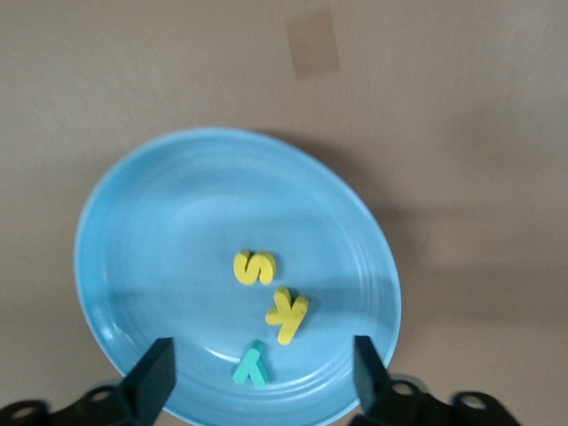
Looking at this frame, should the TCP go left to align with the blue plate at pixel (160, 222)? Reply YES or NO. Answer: YES
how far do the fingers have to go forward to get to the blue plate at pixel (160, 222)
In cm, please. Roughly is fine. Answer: 5 centimetres
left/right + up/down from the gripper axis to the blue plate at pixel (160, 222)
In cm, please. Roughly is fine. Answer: left 7 centimetres, then up 5 centimetres
